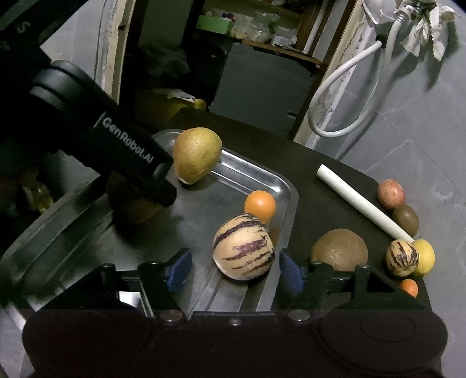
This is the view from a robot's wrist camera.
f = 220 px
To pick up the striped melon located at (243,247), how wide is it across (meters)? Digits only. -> 0.046
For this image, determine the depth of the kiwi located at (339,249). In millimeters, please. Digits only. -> 185
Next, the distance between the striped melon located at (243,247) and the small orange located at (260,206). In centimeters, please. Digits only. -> 7.0
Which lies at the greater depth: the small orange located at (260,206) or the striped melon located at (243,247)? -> small orange
